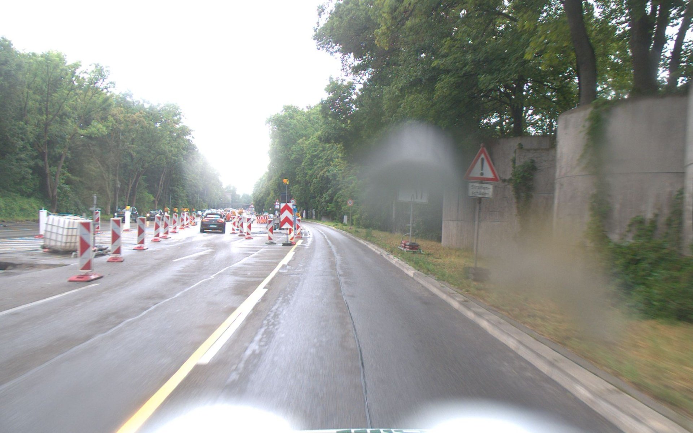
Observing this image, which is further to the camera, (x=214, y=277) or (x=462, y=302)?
(x=214, y=277)

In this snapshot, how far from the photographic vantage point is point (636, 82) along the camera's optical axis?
18611mm

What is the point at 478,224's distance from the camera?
76.6 ft

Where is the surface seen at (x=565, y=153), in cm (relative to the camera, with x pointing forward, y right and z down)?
(1391, 509, -136)

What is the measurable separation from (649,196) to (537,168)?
342 inches

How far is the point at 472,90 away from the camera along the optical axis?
84.0ft

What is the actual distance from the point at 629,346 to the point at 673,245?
477cm

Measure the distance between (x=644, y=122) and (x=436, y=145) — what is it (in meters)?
10.7

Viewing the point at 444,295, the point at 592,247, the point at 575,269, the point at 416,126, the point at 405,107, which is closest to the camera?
the point at 444,295

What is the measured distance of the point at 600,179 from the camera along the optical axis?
12.4m

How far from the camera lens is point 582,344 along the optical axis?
6.23 metres

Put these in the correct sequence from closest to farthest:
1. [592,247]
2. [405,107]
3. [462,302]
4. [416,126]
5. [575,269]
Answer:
[462,302] → [592,247] → [575,269] → [416,126] → [405,107]

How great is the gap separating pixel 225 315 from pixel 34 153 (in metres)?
53.3

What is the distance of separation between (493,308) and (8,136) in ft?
155

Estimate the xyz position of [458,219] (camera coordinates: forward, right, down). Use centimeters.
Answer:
(2649, 485, 26)

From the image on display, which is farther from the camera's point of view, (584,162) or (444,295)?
(584,162)

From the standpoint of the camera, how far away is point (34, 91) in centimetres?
5348

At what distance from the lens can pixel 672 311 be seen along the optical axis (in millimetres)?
8112

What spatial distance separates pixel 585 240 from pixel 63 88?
59.0 metres

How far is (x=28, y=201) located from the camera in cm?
5004

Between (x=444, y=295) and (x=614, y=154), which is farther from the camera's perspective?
(x=614, y=154)

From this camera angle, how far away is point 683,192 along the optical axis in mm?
10911

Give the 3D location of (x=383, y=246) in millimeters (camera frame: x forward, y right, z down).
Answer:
(26714, 1454, 1456)
